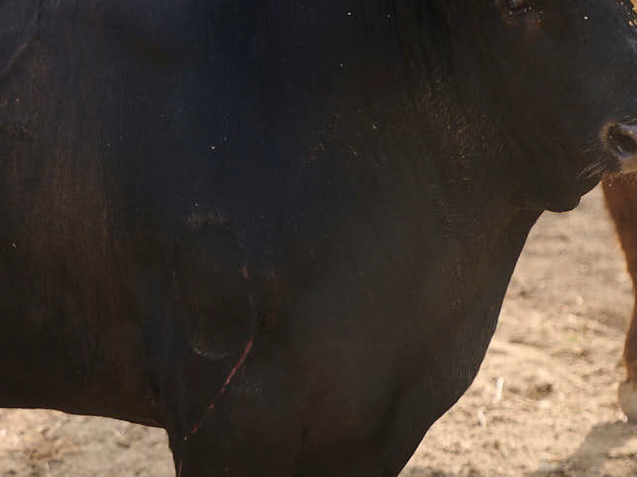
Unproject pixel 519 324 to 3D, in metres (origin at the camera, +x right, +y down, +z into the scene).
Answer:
(0.83, 0.36, 13.07)

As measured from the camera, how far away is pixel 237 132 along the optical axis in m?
6.77

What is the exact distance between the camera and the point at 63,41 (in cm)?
708

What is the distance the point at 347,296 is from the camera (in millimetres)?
6706

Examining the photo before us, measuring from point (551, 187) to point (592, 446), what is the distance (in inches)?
177

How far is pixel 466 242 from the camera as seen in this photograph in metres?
6.87

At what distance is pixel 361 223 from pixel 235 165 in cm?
30

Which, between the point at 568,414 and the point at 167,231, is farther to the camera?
the point at 568,414

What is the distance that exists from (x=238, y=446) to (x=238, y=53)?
0.86 metres

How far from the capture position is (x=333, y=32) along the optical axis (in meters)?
6.77

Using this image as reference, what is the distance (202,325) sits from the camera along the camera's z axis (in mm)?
6797

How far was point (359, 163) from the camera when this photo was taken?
674cm

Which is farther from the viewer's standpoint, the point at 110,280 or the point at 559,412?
the point at 559,412

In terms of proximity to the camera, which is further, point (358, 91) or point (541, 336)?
point (541, 336)

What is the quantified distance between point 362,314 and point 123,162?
637mm

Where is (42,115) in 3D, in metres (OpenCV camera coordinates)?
(-0.61, -0.28, 7.01)

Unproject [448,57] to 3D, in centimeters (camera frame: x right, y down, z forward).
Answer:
(27, -38, 671)

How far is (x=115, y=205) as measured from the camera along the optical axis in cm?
692

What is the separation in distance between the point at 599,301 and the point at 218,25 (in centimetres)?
675

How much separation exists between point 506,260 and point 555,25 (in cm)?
85

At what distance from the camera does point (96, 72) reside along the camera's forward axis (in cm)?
702
